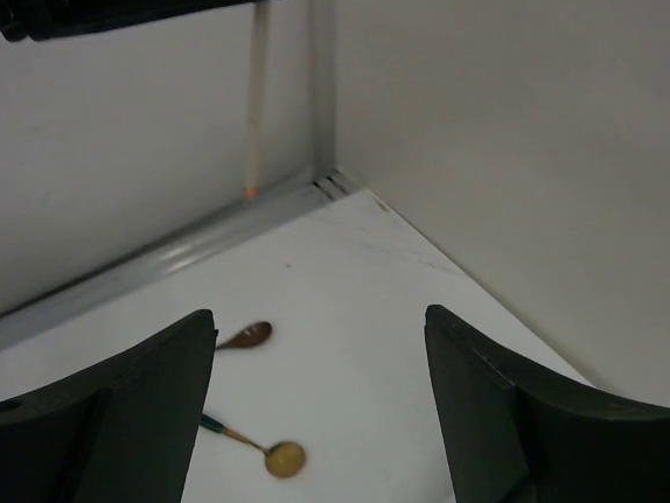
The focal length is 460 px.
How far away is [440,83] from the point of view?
0.557 m

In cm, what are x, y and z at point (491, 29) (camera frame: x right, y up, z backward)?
(15.9, 22.5, -46.7)

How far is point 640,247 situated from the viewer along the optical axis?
440mm

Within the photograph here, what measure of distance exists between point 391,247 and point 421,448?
306mm

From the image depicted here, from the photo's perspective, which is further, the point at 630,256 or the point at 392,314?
the point at 392,314

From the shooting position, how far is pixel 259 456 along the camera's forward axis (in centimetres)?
49.8

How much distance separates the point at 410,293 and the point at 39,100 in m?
0.528

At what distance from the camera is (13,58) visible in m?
0.508

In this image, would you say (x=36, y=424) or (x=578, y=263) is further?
(x=578, y=263)

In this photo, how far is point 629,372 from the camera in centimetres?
51.7

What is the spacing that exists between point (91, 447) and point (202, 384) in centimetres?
6.0

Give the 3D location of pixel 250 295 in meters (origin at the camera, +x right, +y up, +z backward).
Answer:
(-0.119, -0.062, -0.648)

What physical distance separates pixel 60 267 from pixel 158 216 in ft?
0.542

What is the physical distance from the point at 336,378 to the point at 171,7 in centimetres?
47.0

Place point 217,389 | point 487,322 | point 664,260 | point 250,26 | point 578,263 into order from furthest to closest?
point 250,26, point 487,322, point 217,389, point 578,263, point 664,260

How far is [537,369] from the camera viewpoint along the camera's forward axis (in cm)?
9.1

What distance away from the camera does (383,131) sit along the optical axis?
0.698m

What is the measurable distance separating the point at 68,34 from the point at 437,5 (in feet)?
1.486

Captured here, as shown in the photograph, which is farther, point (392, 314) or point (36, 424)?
point (392, 314)

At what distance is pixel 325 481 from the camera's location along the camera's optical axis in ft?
1.578

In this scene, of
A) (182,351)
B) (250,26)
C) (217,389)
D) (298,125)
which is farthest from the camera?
(298,125)

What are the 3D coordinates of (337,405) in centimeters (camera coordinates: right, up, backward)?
(0.3, -18.1, -53.8)

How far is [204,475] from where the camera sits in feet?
1.589
